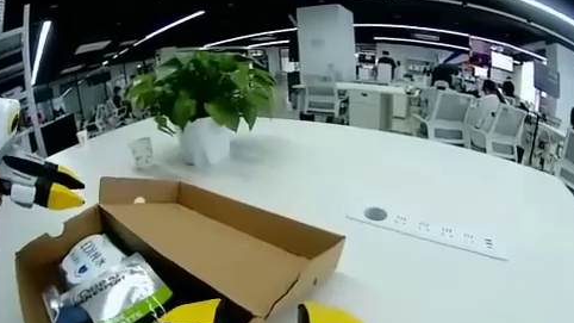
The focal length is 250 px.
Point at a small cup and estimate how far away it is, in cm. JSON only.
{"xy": [142, 148], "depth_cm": 66.1}
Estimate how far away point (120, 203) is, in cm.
33.7
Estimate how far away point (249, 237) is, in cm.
33.1
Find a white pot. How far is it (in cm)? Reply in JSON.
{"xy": [205, 141], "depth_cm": 61.9}
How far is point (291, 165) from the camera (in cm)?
60.7
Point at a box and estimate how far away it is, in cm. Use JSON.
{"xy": [213, 246], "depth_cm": 27.2}
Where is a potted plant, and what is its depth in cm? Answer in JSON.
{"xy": [203, 94], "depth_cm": 54.3}
